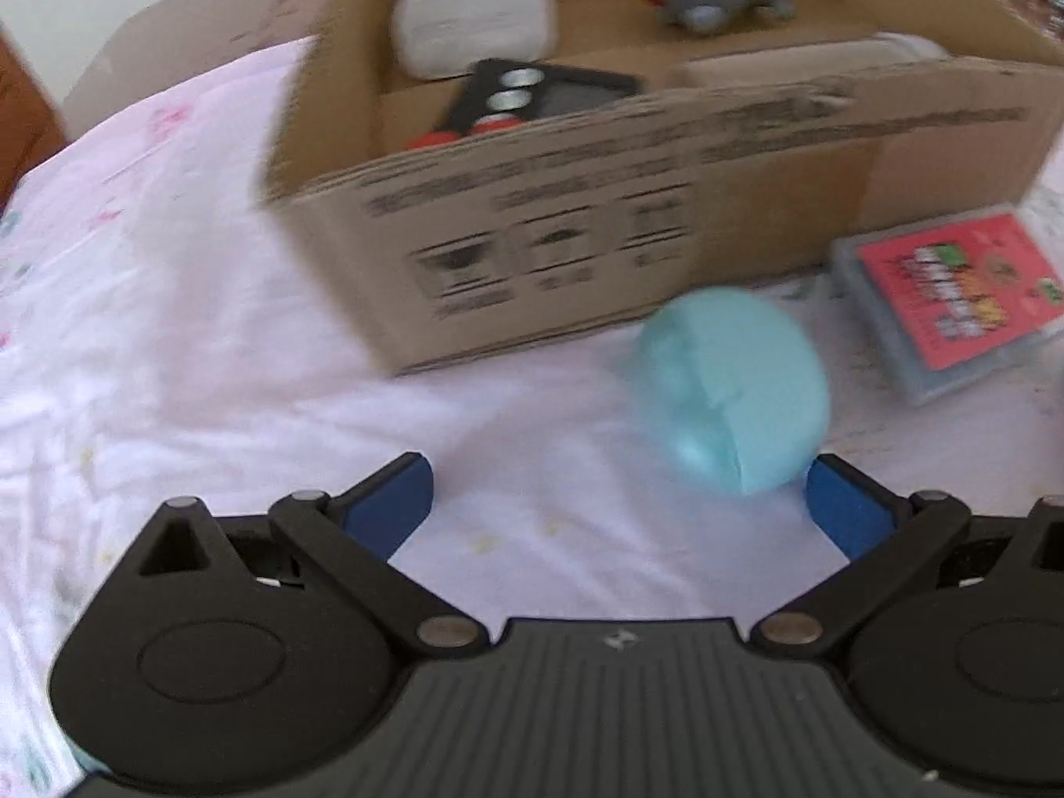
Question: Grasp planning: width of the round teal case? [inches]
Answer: Approx. 1.8 inches

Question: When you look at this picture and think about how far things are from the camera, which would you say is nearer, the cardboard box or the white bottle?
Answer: The cardboard box

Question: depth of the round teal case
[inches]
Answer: Approx. 5.2 inches

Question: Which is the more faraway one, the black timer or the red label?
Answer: The black timer

